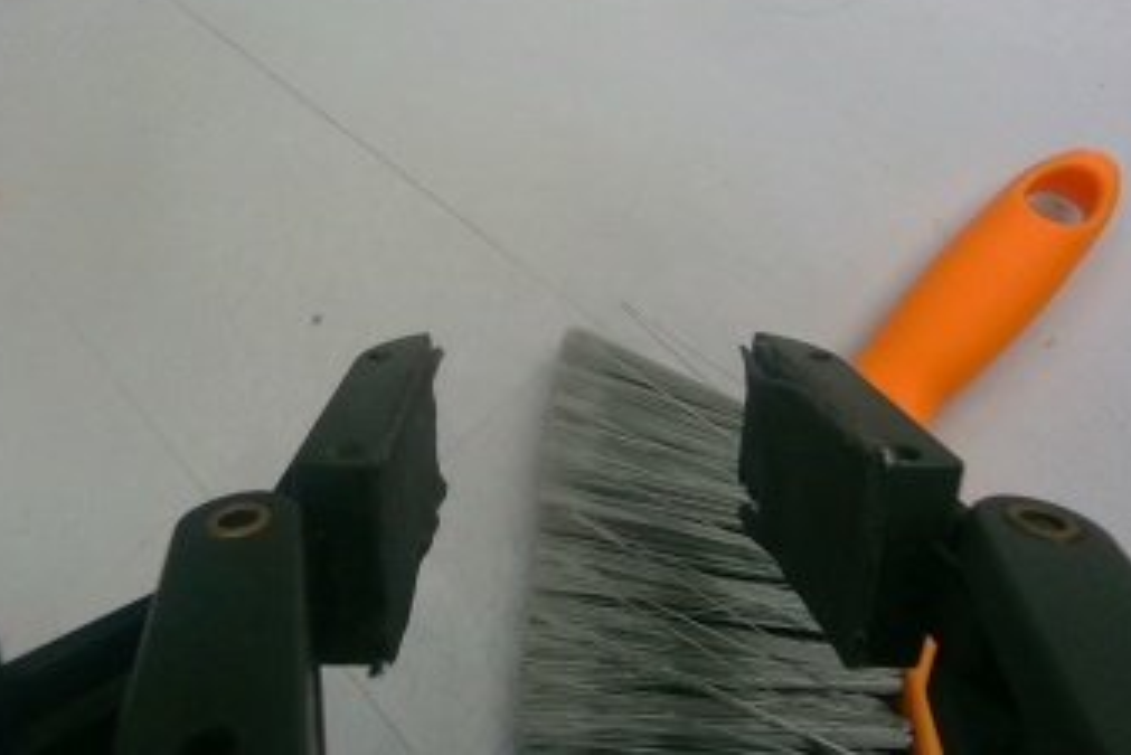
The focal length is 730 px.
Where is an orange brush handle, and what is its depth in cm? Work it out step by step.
Position in the image: (995, 276)
Edges: (957, 237), (1033, 313)
Apparent span = √((1033 - 957)² + (313 - 237)²) = 107 px
Actual span ≈ 2.5 cm
Distance from the camera = focal length × actual span / apparent span = 730 × 2.5 / 107 = 17.1 cm
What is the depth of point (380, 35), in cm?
24.4
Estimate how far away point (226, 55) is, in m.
0.24
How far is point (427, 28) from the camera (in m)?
0.24
